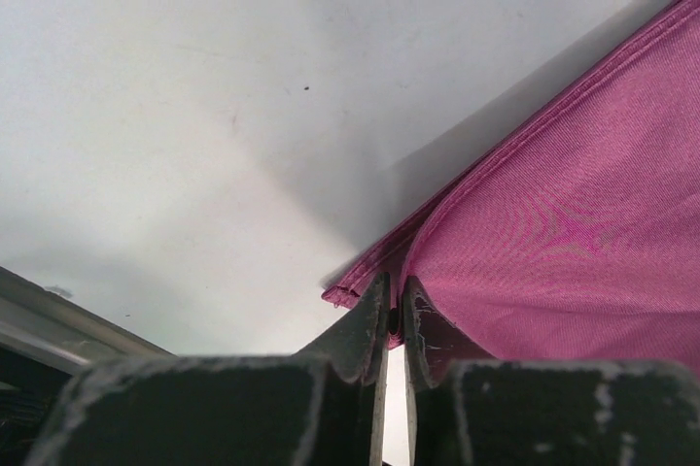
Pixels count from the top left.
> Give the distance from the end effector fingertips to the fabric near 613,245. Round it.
Roughly 8 centimetres.
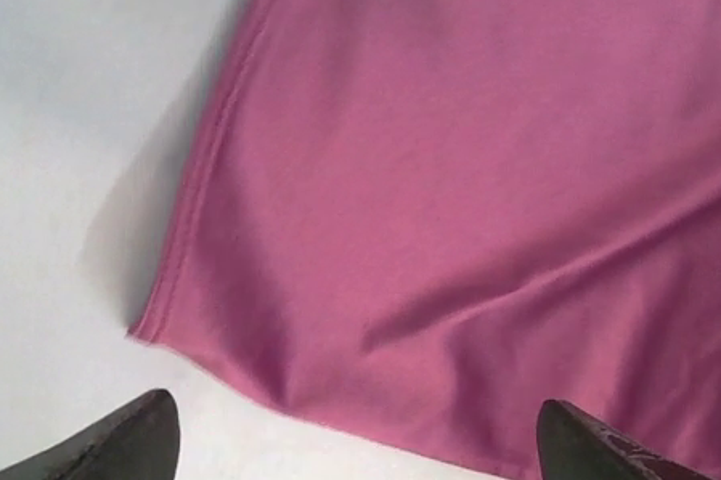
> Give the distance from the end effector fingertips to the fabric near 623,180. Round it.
Roughly 15 centimetres.
